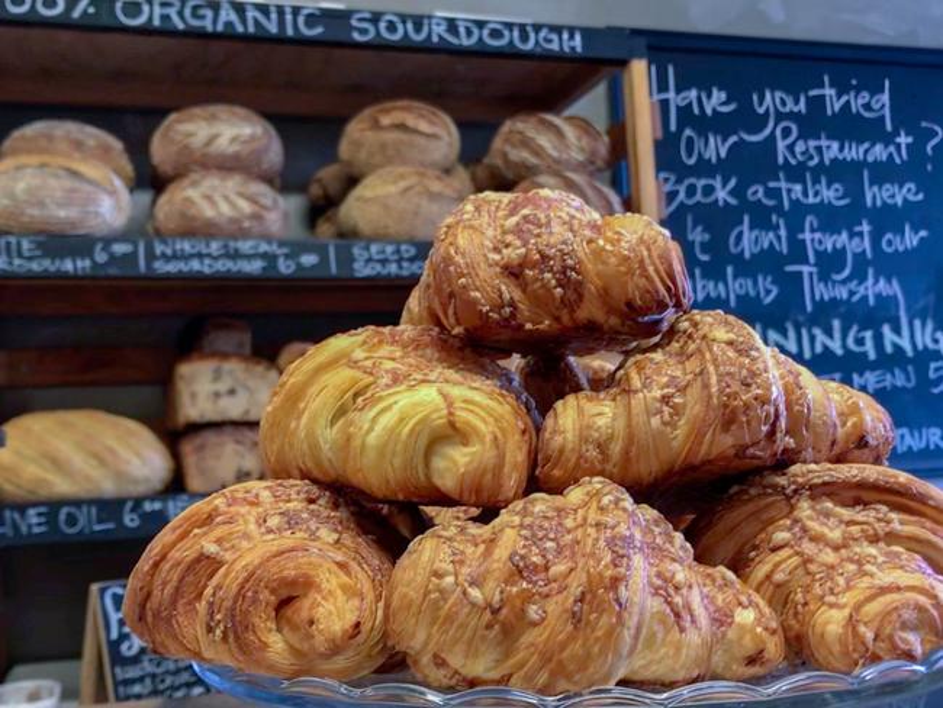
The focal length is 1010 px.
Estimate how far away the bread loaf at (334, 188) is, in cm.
182.6
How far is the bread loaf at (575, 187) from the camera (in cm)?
170.4
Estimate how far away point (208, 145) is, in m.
1.655
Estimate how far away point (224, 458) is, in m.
1.616
